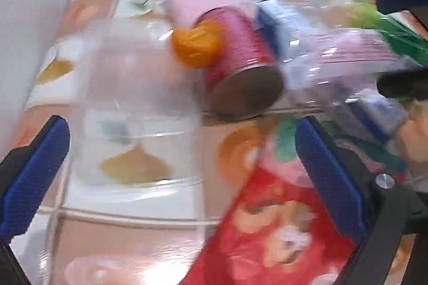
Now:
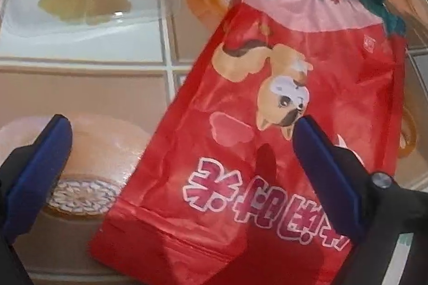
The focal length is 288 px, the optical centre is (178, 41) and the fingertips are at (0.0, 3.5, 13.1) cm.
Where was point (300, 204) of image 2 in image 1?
out of view
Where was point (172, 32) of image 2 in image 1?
[204, 195]
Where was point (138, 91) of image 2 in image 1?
[177, 240]
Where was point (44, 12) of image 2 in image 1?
[103, 174]
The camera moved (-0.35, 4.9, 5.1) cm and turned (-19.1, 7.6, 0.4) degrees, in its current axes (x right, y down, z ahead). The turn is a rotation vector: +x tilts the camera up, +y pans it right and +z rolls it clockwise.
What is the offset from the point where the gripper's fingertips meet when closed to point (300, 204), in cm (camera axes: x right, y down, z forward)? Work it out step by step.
Same point in image 1: out of view, so can't triangulate
Depth ≈ 11.1 cm
Right of the camera ≈ 5.8 cm
Down from the camera ≈ 7.7 cm
Offset = (right, down, depth) − fingertips = (5.8, 7.7, 11.1) − (0.0, 3.5, 13.1) = (5.8, 4.2, -2.0) cm
Between the fingers? no
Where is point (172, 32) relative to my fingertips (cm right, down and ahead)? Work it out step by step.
Same point in image 1: (204, 195)
Lens distortion: too large to triangulate
Depth ≈ 16.3 cm
Right of the camera = (x − centre x) × depth ÷ focal length = (172 − 178) × 16.3 ÷ 288 = -0.3 cm
Down from the camera = (y − centre y) × depth ÷ focal length = (32 − 41) × 16.3 ÷ 288 = -0.5 cm
Offset = (right, down, depth) − fingertips = (-0.3, -0.5, 16.3) − (0.0, 3.5, 13.1) = (-0.3, -4.0, 3.2) cm
Between the fingers? no
